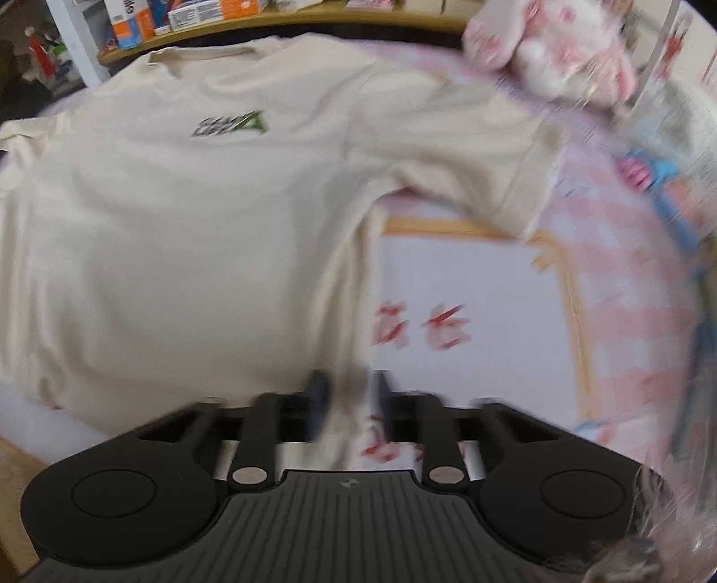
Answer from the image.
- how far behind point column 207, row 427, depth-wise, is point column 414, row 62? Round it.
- About 10 inches.
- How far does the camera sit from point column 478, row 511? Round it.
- Estimated at 2 inches.
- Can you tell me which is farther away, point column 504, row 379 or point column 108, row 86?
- Point column 108, row 86 sits farther back.
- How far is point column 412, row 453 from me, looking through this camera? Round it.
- About 5 inches.
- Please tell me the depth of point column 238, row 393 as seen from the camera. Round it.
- The depth is 6 inches.
